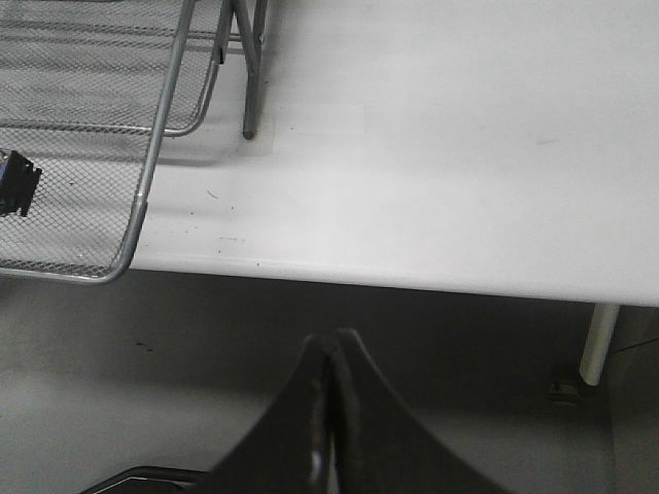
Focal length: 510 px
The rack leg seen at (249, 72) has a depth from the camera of 43.0 cm.
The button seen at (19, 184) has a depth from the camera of 30.7 cm.
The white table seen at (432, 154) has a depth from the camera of 41.4 cm.
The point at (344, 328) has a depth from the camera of 112.3 cm.
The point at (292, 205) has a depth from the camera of 40.5 cm.
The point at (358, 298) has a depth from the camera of 114.4 cm.
